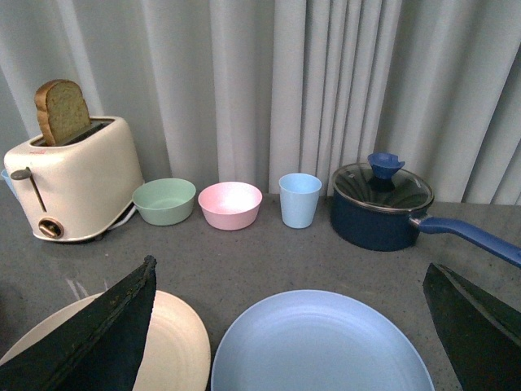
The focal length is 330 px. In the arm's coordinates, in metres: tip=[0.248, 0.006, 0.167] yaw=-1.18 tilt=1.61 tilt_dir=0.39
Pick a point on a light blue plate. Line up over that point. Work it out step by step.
Light blue plate: pixel (321, 346)
Where the gripper would land: below the picture
Gap right in the picture ≈ 0.057 m
Gap up in the picture ≈ 0.177 m
Picture right, in the arm's axes = (cos(yaw), sin(yaw)) = (cos(-1.18), sin(-1.18)) = (0.381, -0.925)
Picture up, in the arm's axes = (-sin(yaw), cos(yaw)) = (0.925, 0.381)
Move = gap right · picture right + gap up · picture up = 0.057 · (0.381, -0.925) + 0.177 · (0.925, 0.381) = (0.185, 0.015) m
Goal = tip + move = (0.248, 0.006) + (0.185, 0.015) = (0.433, 0.021) m
Distance to move = √(0.185² + 0.015²) = 0.186 m
Lined up to begin with (within 0.02 m)? 0.186 ≥ 0.02, so no
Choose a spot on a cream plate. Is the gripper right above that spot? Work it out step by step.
Cream plate: pixel (175, 346)
Where the gripper would land: below the picture
Gap right in the picture ≈ -0.114 m
Gap up in the picture ≈ 0.172 m
Picture right, in the arm's axes = (cos(yaw), sin(yaw)) = (cos(-1.18), sin(-1.18)) = (0.381, -0.925)
Picture up, in the arm's axes = (-sin(yaw), cos(yaw)) = (0.925, 0.381)
Move = gap right · picture right + gap up · picture up = -0.114 · (0.381, -0.925) + 0.172 · (0.925, 0.381) = (0.116, 0.171) m
Goal = tip + move = (0.248, 0.006) + (0.116, 0.171) = (0.364, 0.177) m
Distance to move = √(0.116² + 0.171²) = 0.207 m
Lined up (within 0.02 m)? 0.207 ≥ 0.02, so no
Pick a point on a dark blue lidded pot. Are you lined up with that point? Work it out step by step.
Dark blue lidded pot: pixel (383, 204)
Where the gripper would land: below the picture
Gap right in the picture ≈ 0.175 m
Gap up in the picture ≈ 0.361 m
Picture right, in the arm's axes = (cos(yaw), sin(yaw)) = (cos(-1.18), sin(-1.18)) = (0.381, -0.925)
Picture up, in the arm's axes = (-sin(yaw), cos(yaw)) = (0.925, 0.381)
Move = gap right · picture right + gap up · picture up = 0.175 · (0.381, -0.925) + 0.361 · (0.925, 0.381) = (0.401, -0.024) m
Goal = tip + move = (0.248, 0.006) + (0.401, -0.024) = (0.649, -0.018) m
Distance to move = √(0.401² + (-0.024)²) = 0.402 m
Lined up (within 0.02 m)? 0.402 ≥ 0.02, so no
